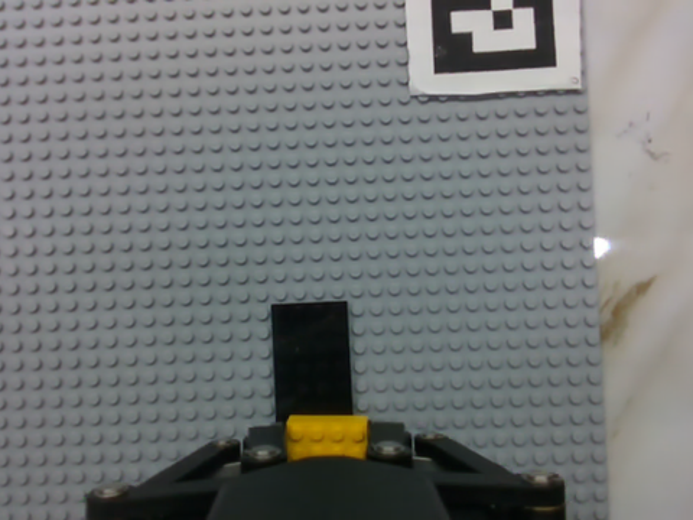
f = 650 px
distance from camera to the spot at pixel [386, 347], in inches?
10.7
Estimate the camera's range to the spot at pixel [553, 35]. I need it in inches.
10.6
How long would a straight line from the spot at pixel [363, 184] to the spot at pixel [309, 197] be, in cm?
2.3
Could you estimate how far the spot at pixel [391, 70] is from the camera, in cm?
27.1
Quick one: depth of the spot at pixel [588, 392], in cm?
27.1
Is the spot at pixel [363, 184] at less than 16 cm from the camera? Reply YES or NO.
NO.
